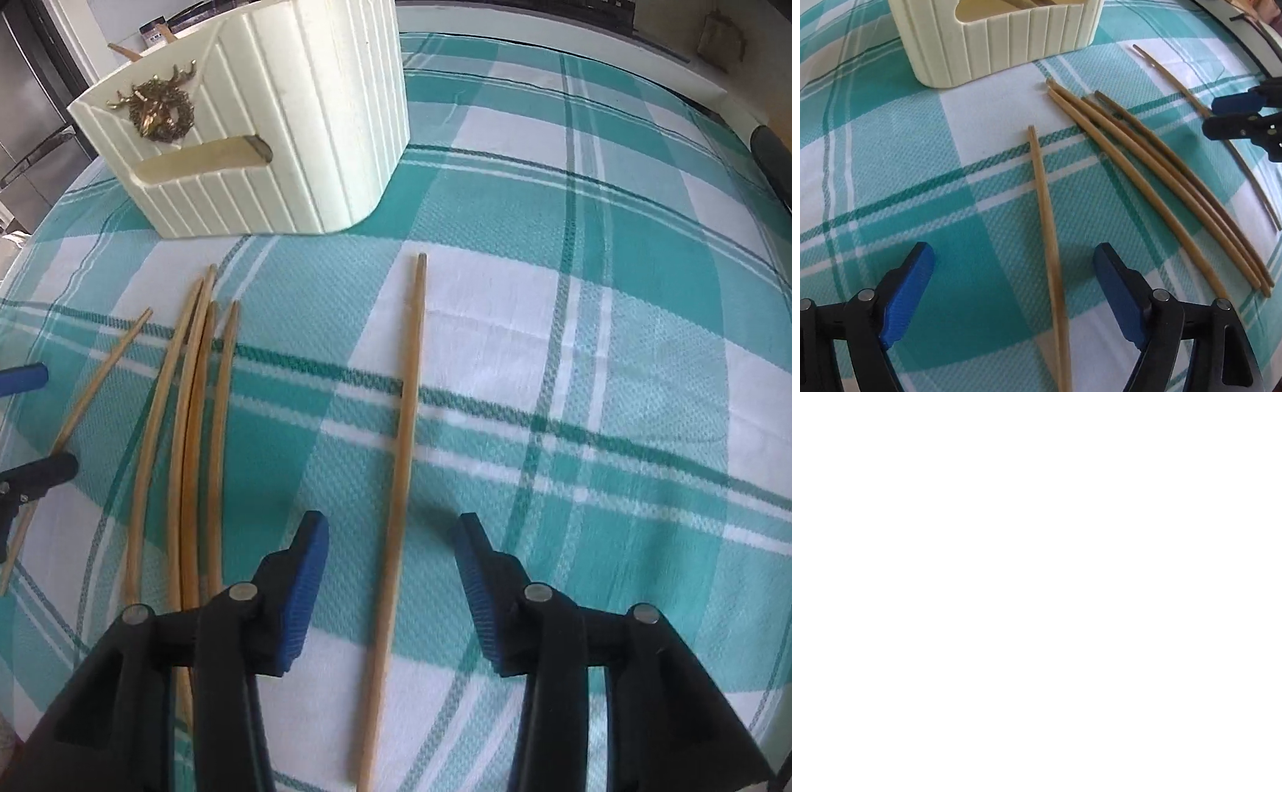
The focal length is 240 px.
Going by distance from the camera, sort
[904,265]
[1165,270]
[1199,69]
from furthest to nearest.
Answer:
[1199,69] → [1165,270] → [904,265]

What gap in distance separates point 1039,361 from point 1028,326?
21 mm

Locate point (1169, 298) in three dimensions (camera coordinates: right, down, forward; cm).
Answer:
(4.7, 3.7, 7.3)

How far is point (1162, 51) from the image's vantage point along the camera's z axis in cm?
19.5

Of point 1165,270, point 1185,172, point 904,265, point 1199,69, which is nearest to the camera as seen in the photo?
point 904,265

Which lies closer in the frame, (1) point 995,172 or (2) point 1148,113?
(1) point 995,172

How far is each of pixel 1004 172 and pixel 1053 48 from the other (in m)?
0.11

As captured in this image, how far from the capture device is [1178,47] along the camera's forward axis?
0.21 metres

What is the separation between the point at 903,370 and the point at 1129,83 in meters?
0.24

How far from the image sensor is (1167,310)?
68 millimetres

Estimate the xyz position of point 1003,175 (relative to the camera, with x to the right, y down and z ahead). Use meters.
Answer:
(-0.020, -0.011, 0.130)

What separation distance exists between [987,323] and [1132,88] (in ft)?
0.61

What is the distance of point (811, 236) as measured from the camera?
9.9 centimetres

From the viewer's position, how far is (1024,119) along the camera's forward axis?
5.65 inches

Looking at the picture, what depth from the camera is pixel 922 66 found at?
125 millimetres

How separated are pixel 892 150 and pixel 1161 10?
1.268 ft

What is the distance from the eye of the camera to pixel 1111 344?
0.11m

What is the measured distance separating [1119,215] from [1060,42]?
0.13m

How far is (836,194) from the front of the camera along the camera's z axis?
11.1 cm

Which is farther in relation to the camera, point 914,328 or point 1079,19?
point 1079,19

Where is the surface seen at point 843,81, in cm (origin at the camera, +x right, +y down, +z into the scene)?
(-17.1, -10.0, 14.1)

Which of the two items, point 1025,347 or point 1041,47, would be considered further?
point 1041,47

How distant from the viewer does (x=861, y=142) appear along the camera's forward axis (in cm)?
12.5
